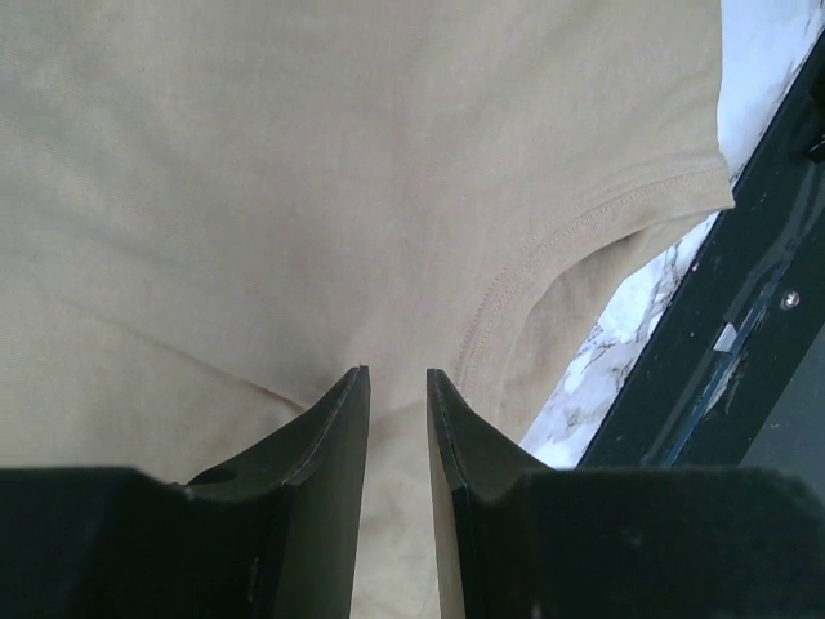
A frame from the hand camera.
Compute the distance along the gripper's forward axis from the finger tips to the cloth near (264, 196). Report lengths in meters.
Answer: around 0.050 m
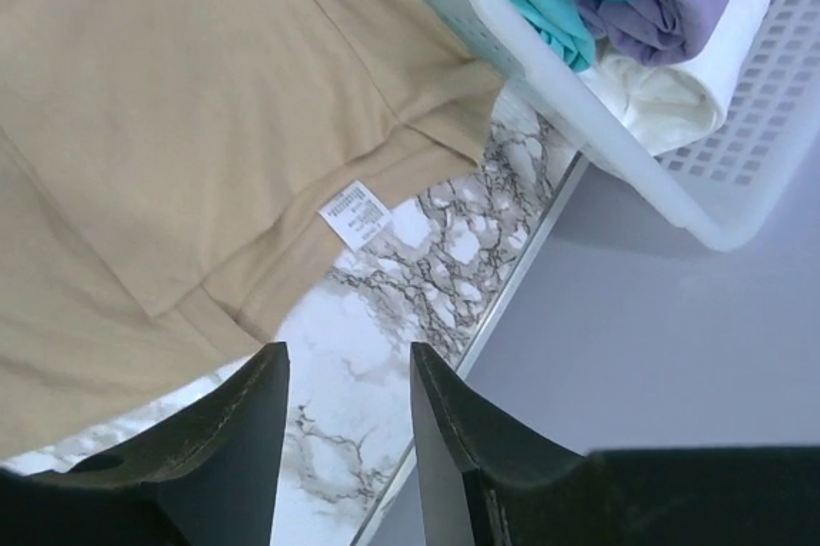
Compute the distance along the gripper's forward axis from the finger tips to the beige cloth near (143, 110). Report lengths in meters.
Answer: around 0.154 m
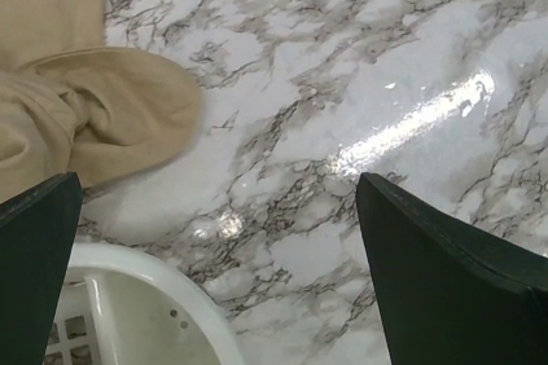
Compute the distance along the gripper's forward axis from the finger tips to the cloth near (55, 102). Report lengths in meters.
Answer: around 0.165 m
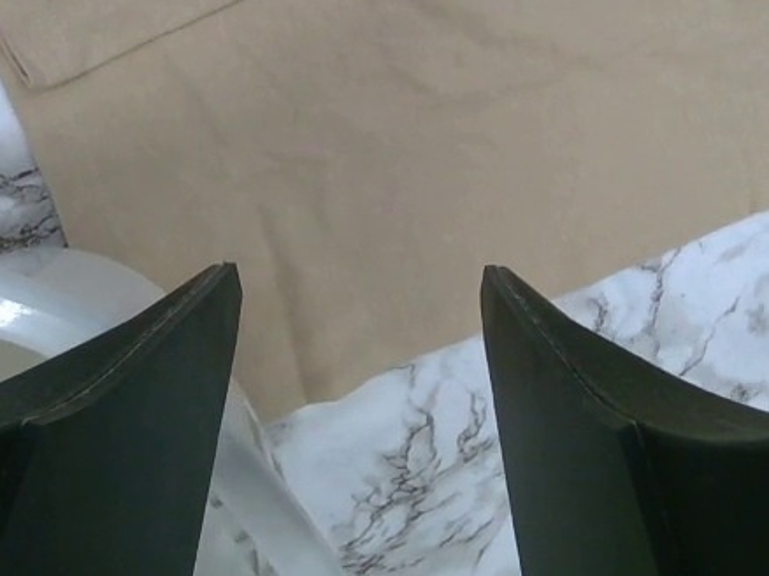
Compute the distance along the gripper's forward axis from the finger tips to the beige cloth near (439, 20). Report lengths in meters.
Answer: around 0.180 m
